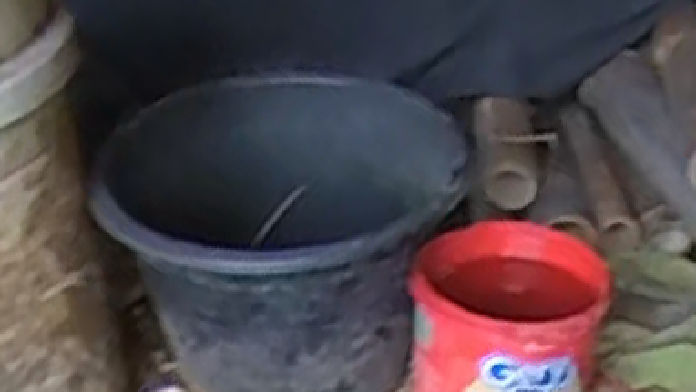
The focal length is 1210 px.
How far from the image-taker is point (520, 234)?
0.92 meters

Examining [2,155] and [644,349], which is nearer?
[2,155]

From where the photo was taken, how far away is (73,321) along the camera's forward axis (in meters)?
0.88

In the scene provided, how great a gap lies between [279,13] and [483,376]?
2.179 feet

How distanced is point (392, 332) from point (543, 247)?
0.13 meters

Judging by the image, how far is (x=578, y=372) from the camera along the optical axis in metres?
0.85

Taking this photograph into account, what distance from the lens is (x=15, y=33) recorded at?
0.79m

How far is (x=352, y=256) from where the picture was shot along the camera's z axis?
0.84 meters

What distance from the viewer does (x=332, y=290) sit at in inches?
33.78

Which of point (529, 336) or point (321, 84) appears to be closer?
point (529, 336)

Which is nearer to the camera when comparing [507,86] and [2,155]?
[2,155]

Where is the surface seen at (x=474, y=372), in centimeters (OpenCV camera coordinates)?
(8.8, 12.3, 83.5)

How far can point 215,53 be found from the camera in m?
1.44

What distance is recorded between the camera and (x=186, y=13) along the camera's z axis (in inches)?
55.88

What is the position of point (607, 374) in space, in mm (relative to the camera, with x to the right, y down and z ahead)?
(214, 148, 986)

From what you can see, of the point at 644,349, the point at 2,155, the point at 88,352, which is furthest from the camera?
the point at 644,349

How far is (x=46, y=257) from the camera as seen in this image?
84.5 cm

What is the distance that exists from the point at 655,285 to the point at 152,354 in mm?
438

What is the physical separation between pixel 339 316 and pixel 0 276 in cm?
23.5

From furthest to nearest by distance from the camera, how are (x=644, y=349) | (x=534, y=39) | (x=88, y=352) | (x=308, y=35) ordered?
(x=308, y=35)
(x=534, y=39)
(x=644, y=349)
(x=88, y=352)

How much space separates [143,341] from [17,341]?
0.697 feet

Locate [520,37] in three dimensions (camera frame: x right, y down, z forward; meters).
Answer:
(0.182, -0.168, 1.266)

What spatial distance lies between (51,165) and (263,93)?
22.3cm
